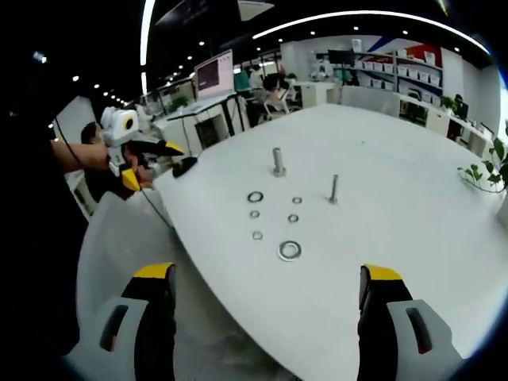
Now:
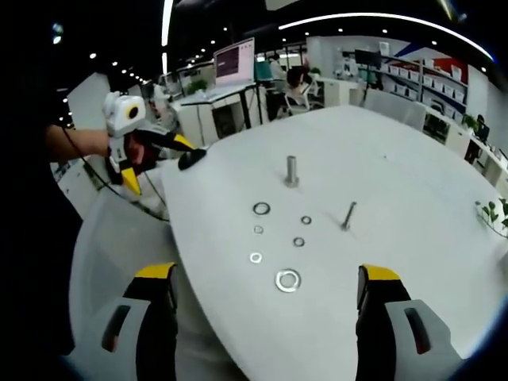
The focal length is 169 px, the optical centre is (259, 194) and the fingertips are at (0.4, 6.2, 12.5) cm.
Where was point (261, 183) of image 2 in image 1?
[252, 177]
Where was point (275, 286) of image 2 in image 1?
[278, 256]
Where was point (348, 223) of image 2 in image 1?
[335, 196]
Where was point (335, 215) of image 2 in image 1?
[322, 192]
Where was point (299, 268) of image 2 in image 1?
[297, 240]
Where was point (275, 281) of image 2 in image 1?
[277, 252]
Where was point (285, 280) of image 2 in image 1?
[286, 251]
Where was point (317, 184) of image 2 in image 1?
[303, 171]
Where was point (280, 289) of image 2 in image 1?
[282, 259]
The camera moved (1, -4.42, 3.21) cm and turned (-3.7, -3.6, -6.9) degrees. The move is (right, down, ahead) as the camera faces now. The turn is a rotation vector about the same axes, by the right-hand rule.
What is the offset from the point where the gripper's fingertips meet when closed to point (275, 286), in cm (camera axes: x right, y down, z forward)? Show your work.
Match in image 1: (278, 256)
Lens distortion: too large to triangulate
Depth ≈ 20.6 cm
Right of the camera ≈ 2.2 cm
Down from the camera ≈ 12.6 cm
From the fingertips = (right, down, depth) - fingertips = (2.2, 12.6, 20.6) - (0.4, 6.2, 12.5) = (1.8, 6.4, 8.1) cm
Would closing now pinch that exact spot? no
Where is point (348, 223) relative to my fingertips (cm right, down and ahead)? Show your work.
Match in image 1: (335, 196)
Lens distortion: too large to triangulate
Depth ≈ 24.6 cm
Right of the camera ≈ 14.6 cm
Down from the camera ≈ 4.8 cm
From the fingertips = (right, down, depth) - fingertips = (14.6, 4.8, 24.6) - (0.4, 6.2, 12.5) = (14.2, -1.4, 12.1) cm
Would closing now pinch that exact spot? no
